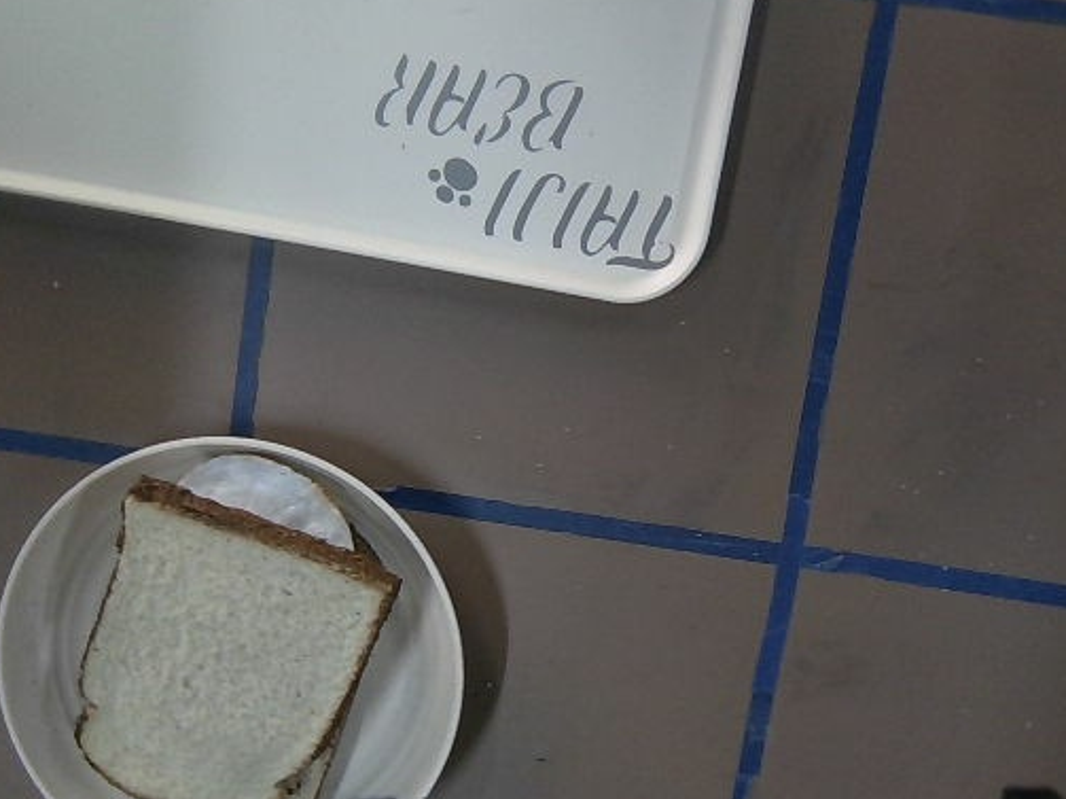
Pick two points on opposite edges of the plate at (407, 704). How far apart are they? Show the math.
True size ≈ 20.1 cm
Edge pixels: (31, 774), (422, 544)
Apparent size = sqrt((422 - 31)^2 + (774 - 544)^2) = 454 px
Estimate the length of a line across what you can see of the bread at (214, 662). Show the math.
True size ≈ 10.3 cm
Edge pixels: (99, 621), (344, 709)
Apparent size = sqrt((344 - 99)^2 + (709 - 621)^2) = 260 px
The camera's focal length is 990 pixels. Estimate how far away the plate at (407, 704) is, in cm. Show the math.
Depth = focal length * true size / apparent size = 990 * 20.1 / 454 = 43.8 cm
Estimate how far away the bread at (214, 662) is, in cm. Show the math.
Depth = focal length * true size / apparent size = 990 * 10.3 / 260 = 39.2 cm
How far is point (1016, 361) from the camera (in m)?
0.419
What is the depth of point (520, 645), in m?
0.440
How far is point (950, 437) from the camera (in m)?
0.423
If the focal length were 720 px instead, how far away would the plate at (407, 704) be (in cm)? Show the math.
Depth = focal length * true size / apparent size = 720 * 20.1 / 454 = 31.9 cm
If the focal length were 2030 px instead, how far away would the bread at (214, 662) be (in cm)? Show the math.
Depth = focal length * true size / apparent size = 2030 * 10.3 / 260 = 80.4 cm
